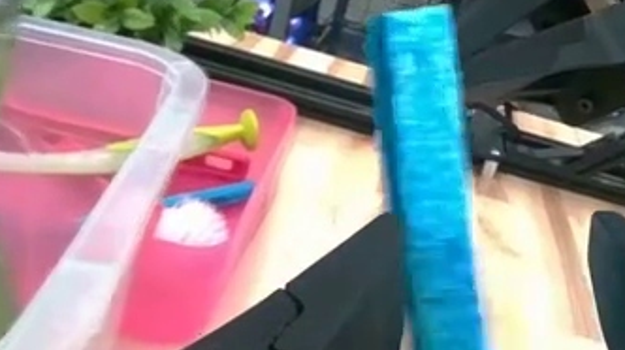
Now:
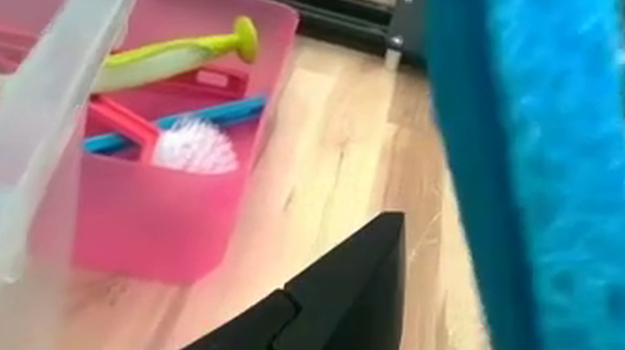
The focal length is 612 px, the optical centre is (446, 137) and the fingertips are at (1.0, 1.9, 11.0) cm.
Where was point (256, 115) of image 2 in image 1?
[248, 195]
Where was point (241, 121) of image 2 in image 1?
[237, 201]
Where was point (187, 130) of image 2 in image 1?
[187, 208]
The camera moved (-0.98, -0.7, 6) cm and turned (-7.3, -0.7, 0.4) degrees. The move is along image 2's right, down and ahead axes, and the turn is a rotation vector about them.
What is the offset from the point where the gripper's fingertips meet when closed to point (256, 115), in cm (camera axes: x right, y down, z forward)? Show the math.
In image 1: (248, 195)
Lens distortion: small
Corrected for the turn = (248, 195) rotated by (7.3, 0.7, -0.4) degrees = (257, 118)
Parallax in y = 118 - 115 = 3 px, too small to triangulate
Depth by eye: about 32.5 cm
Right of the camera = (x - centre x) * depth / focal length = (256 - 446) * 32.5 / 612 = -10.1 cm
Down from the camera = (y - centre y) * depth / focal length = (115 - 137) * 32.5 / 612 = -1.2 cm
From the fingertips = (right, down, depth) - fingertips = (-10.1, -1.2, 32.5) - (1.0, 1.9, 11.0) = (-11.1, -3.1, 21.5) cm
Between the fingers? no
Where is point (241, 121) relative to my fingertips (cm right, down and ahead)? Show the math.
In image 1: (237, 201)
Lens distortion: small
Corrected for the turn = (237, 201) rotated by (7.3, 0.7, -0.4) degrees = (247, 124)
Parallax in x = 247 - 241 = 6 px, too small to triangulate
Depth by eye: about 32.3 cm
Right of the camera = (x - centre x) * depth / focal length = (241 - 446) * 32.3 / 612 = -10.8 cm
Down from the camera = (y - centre y) * depth / focal length = (121 - 137) * 32.3 / 612 = -0.8 cm
From the fingertips = (right, down, depth) - fingertips = (-10.8, -0.8, 32.3) - (1.0, 1.9, 11.0) = (-11.8, -2.7, 21.3) cm
Between the fingers? no
